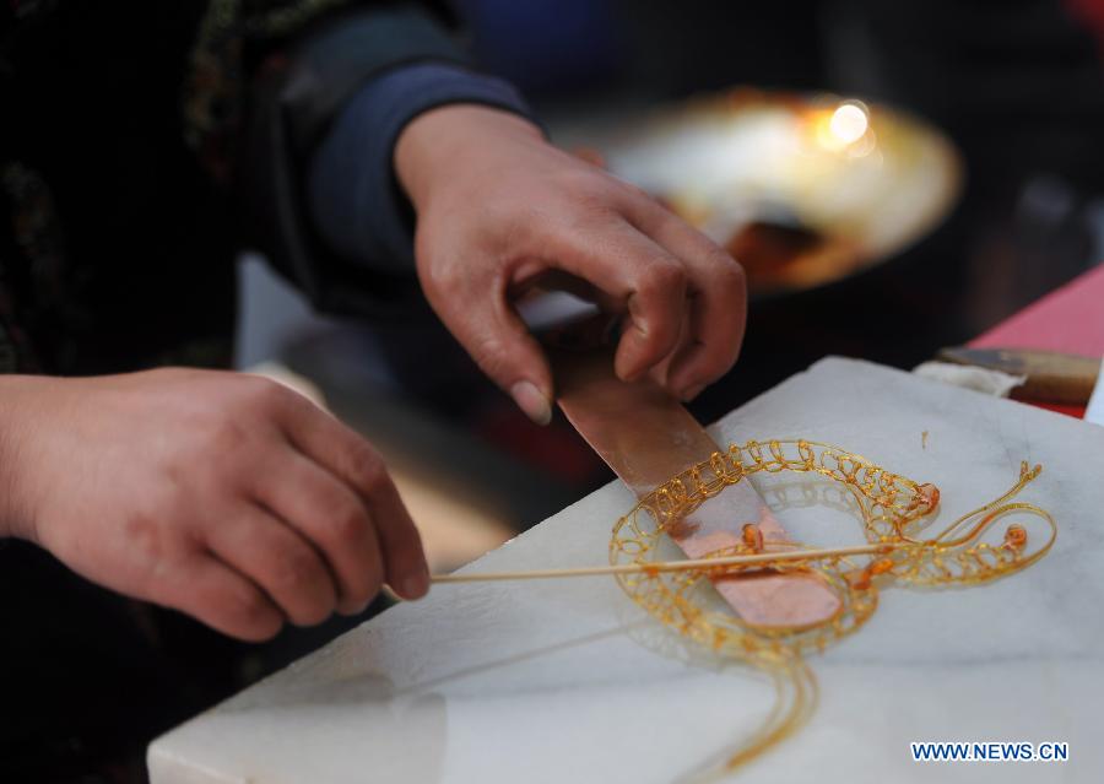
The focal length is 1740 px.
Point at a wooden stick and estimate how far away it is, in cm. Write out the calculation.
Location: (661, 563)
Edge pixels: (433, 582), (897, 545)
Size in pixels = √((897 - 433)² + (582 - 545)²) = 465 px
True size ≈ 15.7 cm
Depth = focal length × true size / size in pixels = 1740 × 15.7 / 465 = 58.7 cm
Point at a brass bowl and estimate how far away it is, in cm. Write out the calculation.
Location: (793, 180)
Edge pixels: (598, 151), (954, 203)
Size in pixels = √((954 - 598)² + (203 - 151)²) = 360 px
True size ≈ 24.9 cm
Depth = focal length × true size / size in pixels = 1740 × 24.9 / 360 = 120.3 cm
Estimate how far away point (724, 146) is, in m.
1.263
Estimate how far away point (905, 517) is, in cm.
61.0
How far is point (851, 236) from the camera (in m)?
1.139
